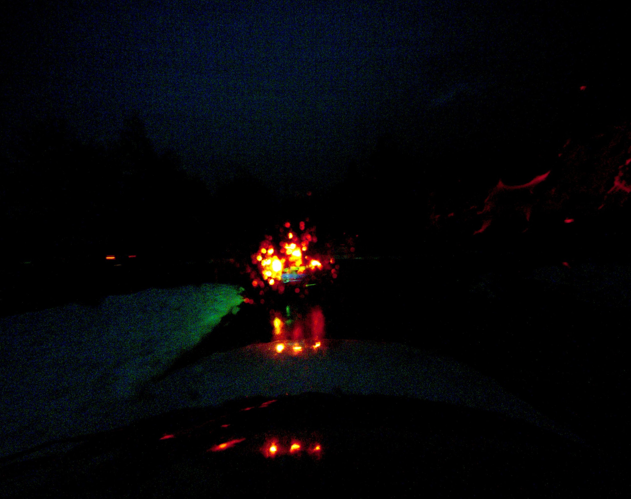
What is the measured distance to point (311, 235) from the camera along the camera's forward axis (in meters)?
7.80

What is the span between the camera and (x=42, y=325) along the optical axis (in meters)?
4.24

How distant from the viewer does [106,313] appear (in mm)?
5036

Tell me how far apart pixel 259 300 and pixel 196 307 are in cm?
188

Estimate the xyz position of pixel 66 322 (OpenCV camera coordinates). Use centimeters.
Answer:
(-463, 133, 454)

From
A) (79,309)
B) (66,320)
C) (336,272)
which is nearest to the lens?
(66,320)

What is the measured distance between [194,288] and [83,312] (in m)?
3.41

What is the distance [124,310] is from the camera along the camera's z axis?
5.26 m

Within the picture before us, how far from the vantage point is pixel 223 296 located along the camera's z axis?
22.6ft

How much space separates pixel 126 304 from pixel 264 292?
363 cm

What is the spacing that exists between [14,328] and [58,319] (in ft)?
1.76

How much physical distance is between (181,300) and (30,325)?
2442 mm

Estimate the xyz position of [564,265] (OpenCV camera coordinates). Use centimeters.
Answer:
(1433, 90, 1366)

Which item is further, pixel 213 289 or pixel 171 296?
pixel 213 289

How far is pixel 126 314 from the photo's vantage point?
496 centimetres

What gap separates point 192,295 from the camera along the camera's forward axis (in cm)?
685

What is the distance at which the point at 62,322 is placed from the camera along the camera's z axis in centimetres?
450

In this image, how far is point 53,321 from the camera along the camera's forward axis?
4.52 metres

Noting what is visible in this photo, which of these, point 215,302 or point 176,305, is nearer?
point 176,305

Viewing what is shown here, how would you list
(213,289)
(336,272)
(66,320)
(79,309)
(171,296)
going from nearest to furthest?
(66,320) → (79,309) → (171,296) → (213,289) → (336,272)

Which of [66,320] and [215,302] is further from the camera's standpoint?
[215,302]

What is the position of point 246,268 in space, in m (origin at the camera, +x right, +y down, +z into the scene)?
(-5.11, 1.38, 17.88)

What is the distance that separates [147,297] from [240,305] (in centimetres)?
253
